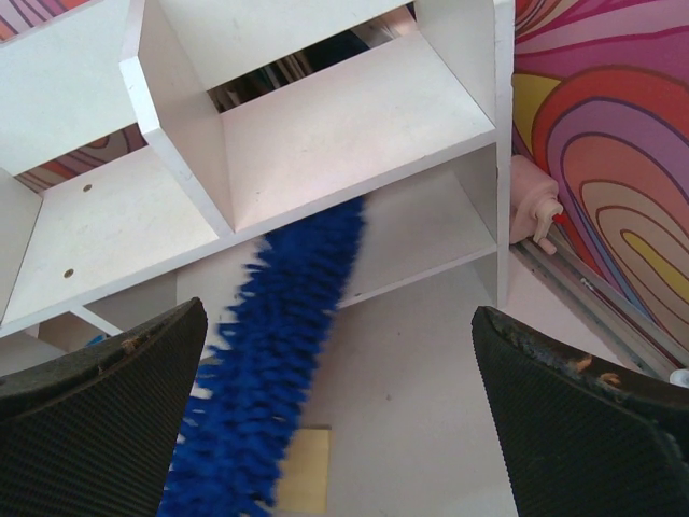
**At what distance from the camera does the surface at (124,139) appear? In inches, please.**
I'd say 27.8 inches.

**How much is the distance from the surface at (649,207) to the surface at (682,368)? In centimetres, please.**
Roughly 16.5 centimetres.

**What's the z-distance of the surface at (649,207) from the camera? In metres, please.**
Somewhere near 0.362 metres.

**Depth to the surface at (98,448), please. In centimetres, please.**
That's 8.5 centimetres.

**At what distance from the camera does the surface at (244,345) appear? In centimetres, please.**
Close to 33.0 centimetres.

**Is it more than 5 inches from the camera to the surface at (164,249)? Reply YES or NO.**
YES.

